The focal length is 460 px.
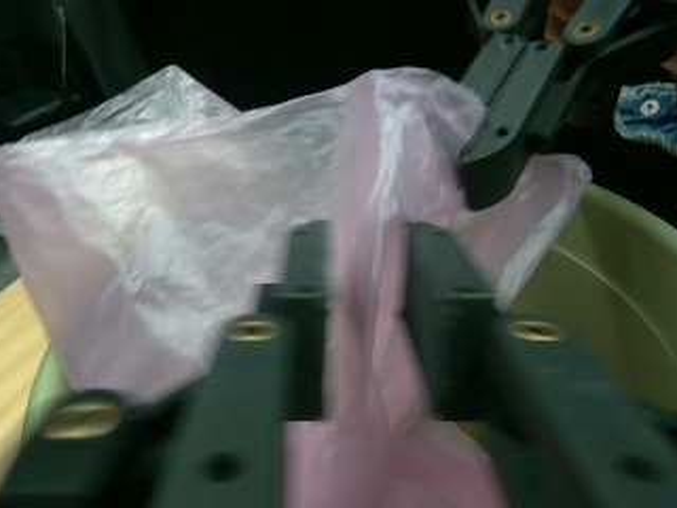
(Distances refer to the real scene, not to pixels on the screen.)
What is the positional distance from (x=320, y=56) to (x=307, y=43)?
4.5 cm

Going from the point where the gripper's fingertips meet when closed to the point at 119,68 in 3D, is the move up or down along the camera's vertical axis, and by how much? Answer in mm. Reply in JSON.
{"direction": "up", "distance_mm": 560}

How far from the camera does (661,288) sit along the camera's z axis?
0.162 m

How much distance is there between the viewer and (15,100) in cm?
178.8

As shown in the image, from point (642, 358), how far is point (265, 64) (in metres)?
1.301

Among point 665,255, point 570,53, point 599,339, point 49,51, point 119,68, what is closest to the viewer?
point 570,53

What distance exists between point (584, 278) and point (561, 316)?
0.075 feet

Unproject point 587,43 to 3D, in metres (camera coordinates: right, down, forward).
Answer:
(0.066, -0.056, 0.122)

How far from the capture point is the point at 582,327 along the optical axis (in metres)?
0.201

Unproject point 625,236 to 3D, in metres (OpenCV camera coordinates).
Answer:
(0.108, -0.007, 0.175)

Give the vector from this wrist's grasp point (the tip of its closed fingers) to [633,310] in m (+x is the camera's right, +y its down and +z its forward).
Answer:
(0.105, 0.014, 0.062)

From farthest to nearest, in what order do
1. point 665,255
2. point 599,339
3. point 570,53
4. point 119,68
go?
point 119,68
point 599,339
point 665,255
point 570,53

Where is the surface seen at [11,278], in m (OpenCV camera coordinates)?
(-1.160, 0.086, 1.595)

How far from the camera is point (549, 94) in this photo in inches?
4.99

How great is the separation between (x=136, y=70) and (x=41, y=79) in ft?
3.098

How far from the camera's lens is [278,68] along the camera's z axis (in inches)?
50.58

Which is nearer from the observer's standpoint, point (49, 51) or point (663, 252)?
point (663, 252)

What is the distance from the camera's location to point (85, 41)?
131.3cm

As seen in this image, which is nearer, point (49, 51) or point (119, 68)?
point (119, 68)

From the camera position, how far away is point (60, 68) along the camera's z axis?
1866 mm

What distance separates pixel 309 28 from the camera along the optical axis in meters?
1.158

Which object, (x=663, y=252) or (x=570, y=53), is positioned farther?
(x=663, y=252)

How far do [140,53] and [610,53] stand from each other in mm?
1527

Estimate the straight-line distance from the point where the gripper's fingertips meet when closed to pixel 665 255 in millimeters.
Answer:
115

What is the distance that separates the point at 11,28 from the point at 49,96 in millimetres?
389

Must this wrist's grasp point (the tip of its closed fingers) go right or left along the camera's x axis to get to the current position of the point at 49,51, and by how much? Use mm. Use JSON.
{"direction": "left", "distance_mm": 1179}

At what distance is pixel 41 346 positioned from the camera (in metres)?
0.423
